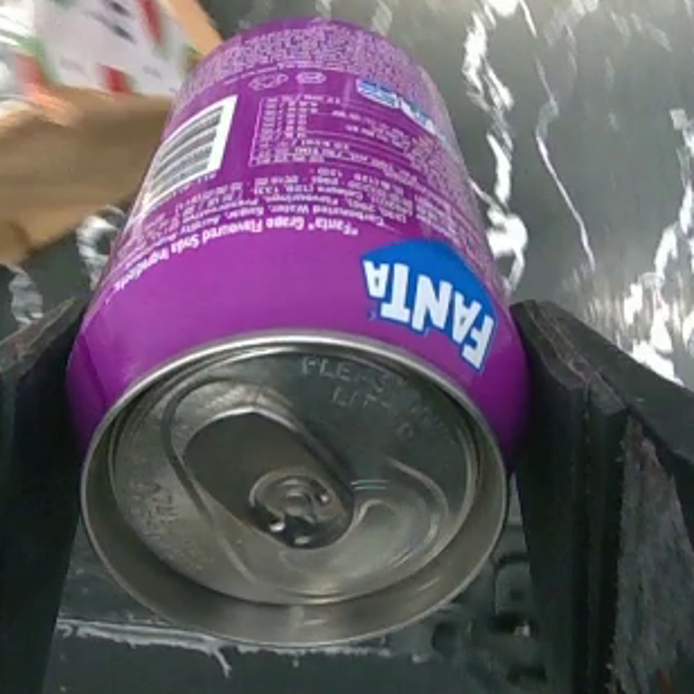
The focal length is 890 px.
(1) I'd like to know the width of the purple Fanta can at pixel (300, 377). Reply in plain English.
Solution: Approximately 2.3 inches.
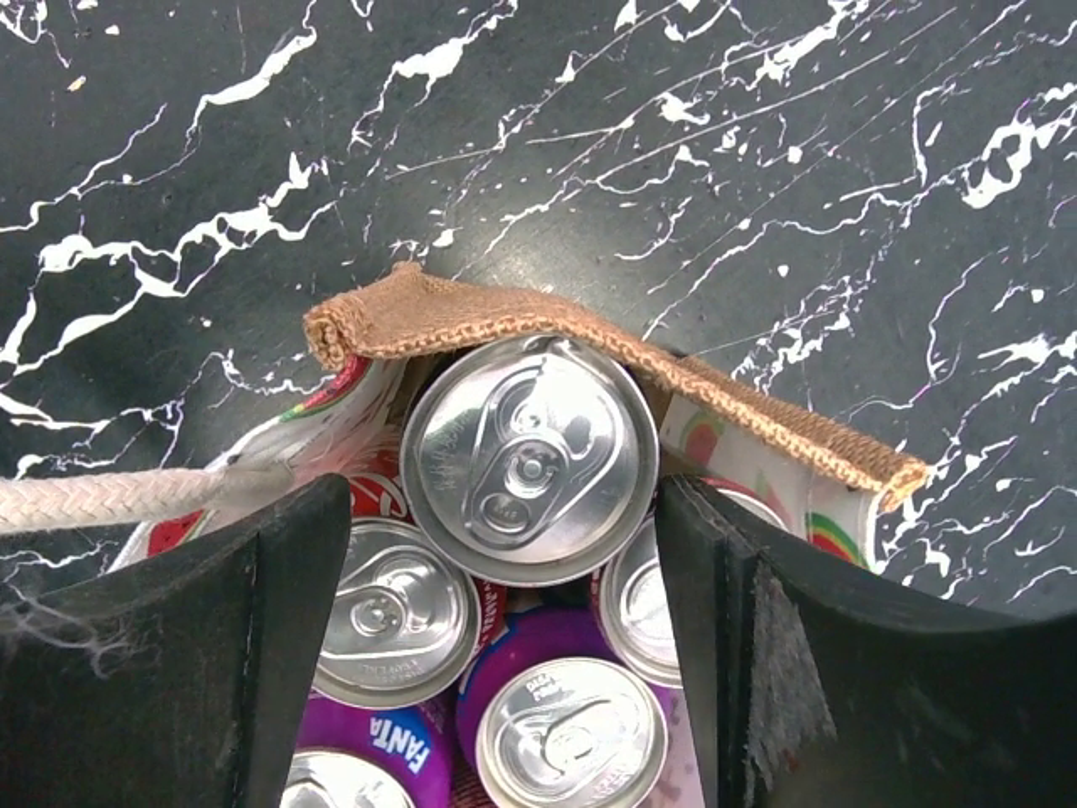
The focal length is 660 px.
(2) I'd like to know the width of the can at pixel (529, 450). Reply in plain English.
Solution: Approximately 2.2 inches.
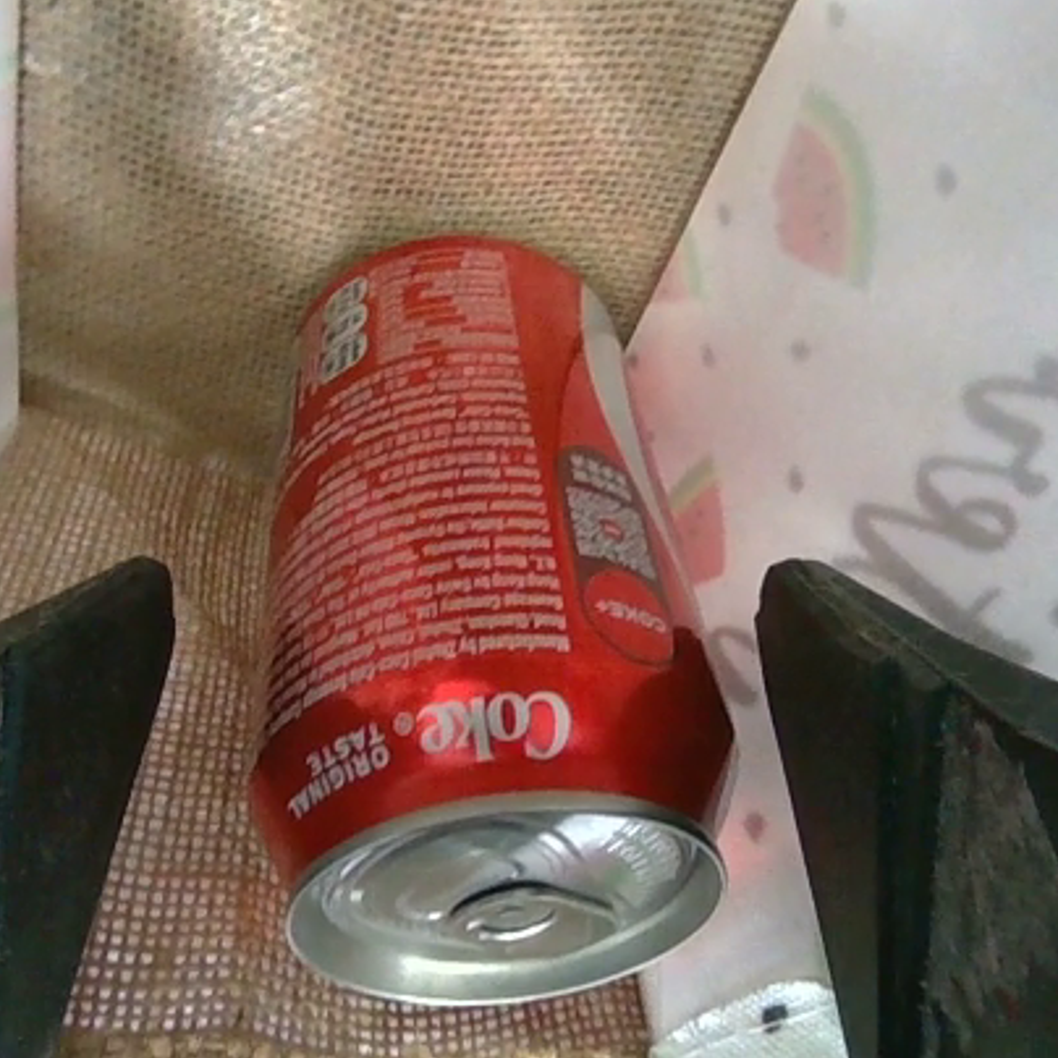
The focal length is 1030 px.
(3) I'd like to know the width of the red aluminium can at pixel (496, 763). Reply in plain English.
Solution: Approximately 2.3 inches.
